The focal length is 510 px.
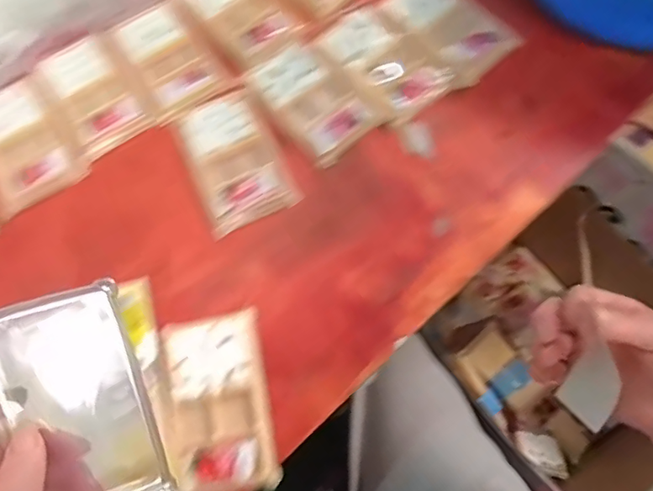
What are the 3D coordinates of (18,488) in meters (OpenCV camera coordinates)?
(-0.159, 0.126, 0.267)

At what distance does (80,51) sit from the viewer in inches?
21.08

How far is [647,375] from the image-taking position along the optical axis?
339 millimetres

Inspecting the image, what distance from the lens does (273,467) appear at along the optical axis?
1.303 feet

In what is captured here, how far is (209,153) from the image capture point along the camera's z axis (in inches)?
19.30

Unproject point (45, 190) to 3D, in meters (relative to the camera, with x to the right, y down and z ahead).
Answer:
(-0.267, -0.052, 0.488)

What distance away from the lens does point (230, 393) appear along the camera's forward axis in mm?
414

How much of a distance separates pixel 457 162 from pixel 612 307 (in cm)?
19.3

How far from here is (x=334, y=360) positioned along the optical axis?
16.68 inches

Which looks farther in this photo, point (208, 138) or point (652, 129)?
point (652, 129)

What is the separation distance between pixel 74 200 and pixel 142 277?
0.351 feet

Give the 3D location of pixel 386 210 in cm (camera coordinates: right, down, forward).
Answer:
(5.6, -3.3, 47.5)

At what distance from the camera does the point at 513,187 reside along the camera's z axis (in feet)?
1.537

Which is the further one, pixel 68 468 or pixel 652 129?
pixel 652 129

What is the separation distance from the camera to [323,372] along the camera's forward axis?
1.382ft

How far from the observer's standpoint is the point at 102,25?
0.541 m

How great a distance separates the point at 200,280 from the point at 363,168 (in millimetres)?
184

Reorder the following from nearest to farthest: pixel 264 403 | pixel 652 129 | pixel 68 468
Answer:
pixel 68 468, pixel 264 403, pixel 652 129

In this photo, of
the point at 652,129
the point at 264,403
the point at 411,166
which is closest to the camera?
the point at 264,403

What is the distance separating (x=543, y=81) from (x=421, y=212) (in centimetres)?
17.7

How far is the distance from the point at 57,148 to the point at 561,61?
1.641ft

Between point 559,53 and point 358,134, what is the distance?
0.712 ft

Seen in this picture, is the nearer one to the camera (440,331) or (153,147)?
(153,147)
